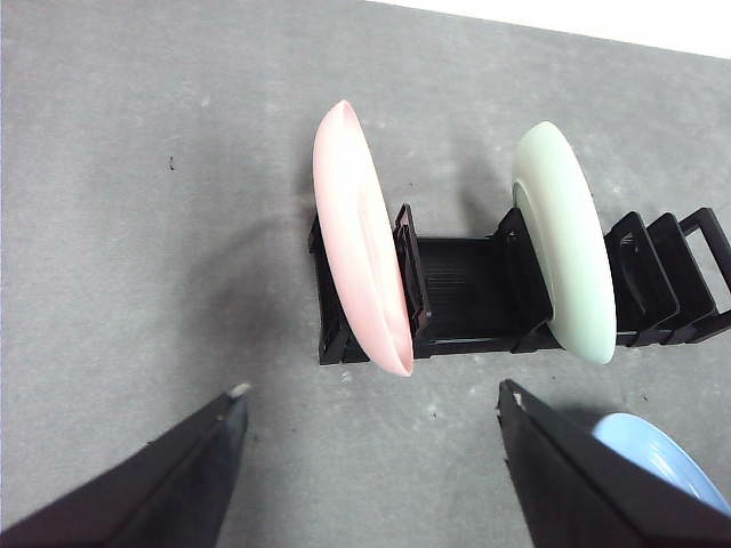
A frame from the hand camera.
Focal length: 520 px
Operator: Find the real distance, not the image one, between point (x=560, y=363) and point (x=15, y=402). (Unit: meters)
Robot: about 0.441 meters
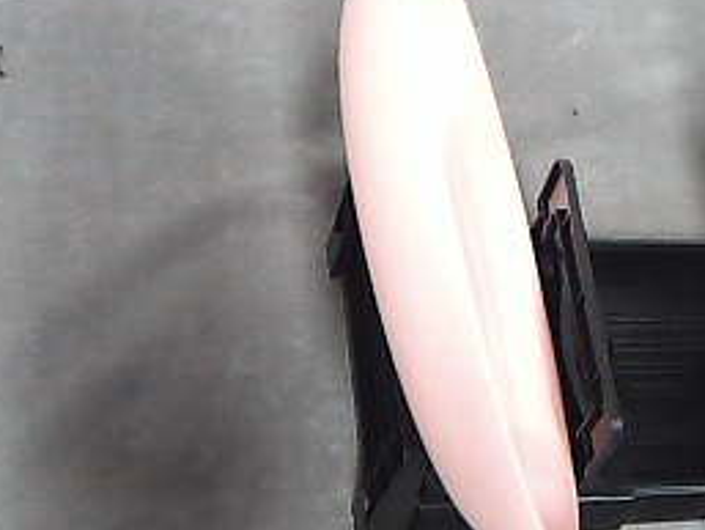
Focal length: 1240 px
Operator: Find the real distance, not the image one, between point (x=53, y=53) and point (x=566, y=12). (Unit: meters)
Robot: about 0.225 meters
